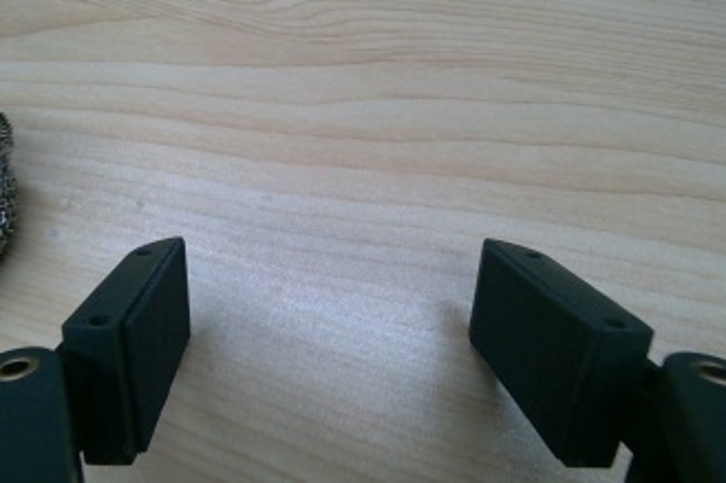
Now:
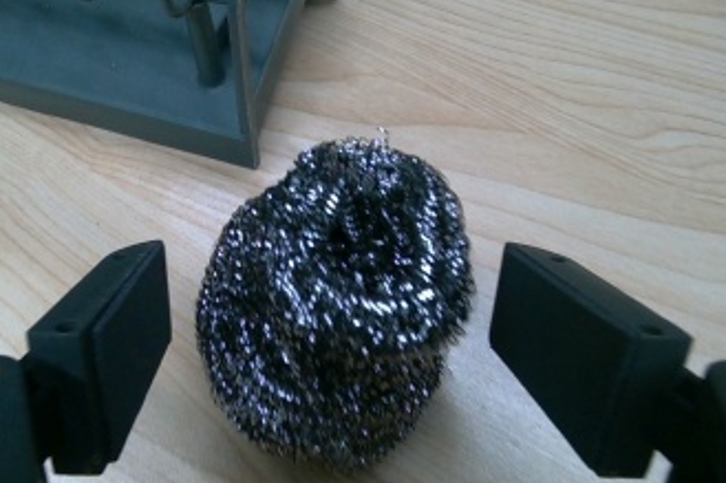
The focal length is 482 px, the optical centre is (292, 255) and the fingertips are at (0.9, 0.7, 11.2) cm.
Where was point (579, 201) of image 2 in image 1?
[200, 64]
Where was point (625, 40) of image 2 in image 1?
out of view
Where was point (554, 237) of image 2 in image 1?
[174, 97]
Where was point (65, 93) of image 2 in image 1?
out of view
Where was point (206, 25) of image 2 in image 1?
out of view
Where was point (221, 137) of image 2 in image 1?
out of view
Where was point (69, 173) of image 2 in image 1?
out of view
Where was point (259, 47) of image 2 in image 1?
out of view
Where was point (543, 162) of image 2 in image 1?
[171, 38]
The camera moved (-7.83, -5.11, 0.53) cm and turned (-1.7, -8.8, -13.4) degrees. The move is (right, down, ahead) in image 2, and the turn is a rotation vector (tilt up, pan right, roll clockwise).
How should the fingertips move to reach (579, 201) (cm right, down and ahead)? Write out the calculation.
In image 1: (200, 64)
Lens distortion: small
With the camera's turn undone = (200, 64) rotated by (1.7, 8.8, 13.4) degrees = (322, 42)
Shift in x = 322 - 579 = -257 px
Pixels from centre = 322 - 292 = 30 px
Depth = (focal length · move right - pixels from centre · move ahead) / shift = (482 · (-7.83) - 30 · 0.53) / (-257) = (-3774.06 - 15.9) / (-257) = -3789.96 / (-257) = 14.7 cm
Right of the camera = (x - centre x) · depth / focal length = (579 - 292) · 14.7 / 482 = 8.8 cm
Down from the camera = (y - centre y) · depth / focal length = (201 - 255) · 14.7 / 482 = -1.6 cm
From the fingertips = (right, down, depth) - fingertips = (8.8, -1.6, 14.7) - (0.9, 0.7, 11.2) = (7.9, -2.3, 3.5) cm
Is that point where the fingertips would close? no
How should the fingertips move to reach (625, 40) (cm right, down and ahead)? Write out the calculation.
In image 1: out of view, so can't triangulate
Estimated depth ≈ 17.7 cm
Right of the camera ≈ 12.4 cm
Down from the camera ≈ -8.0 cm
From the fingertips = (right, down, depth) - fingertips = (12.4, -8.0, 17.7) - (0.9, 0.7, 11.2) = (11.5, -8.7, 6.5) cm
Is that point where the fingertips would close? no
